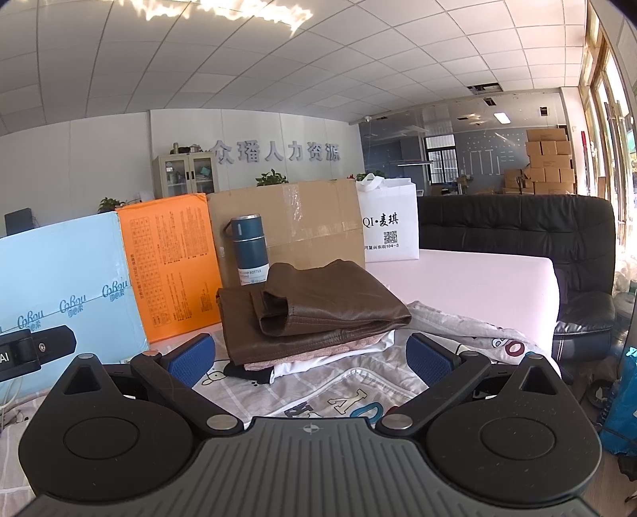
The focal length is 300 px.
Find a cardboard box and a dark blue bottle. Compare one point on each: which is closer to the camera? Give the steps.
Cardboard box: pixel (294, 223), depth ≈ 71.0 cm
Dark blue bottle: pixel (247, 249), depth ≈ 57.9 cm
Compare the depths: 57.9 < 71.0
Answer: dark blue bottle
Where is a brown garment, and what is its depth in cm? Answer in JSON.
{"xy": [310, 310], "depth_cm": 34.2}
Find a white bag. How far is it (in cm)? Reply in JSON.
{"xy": [388, 227], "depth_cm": 90.8}
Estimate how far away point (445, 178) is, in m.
5.963
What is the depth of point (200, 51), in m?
2.203
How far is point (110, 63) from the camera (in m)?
1.835
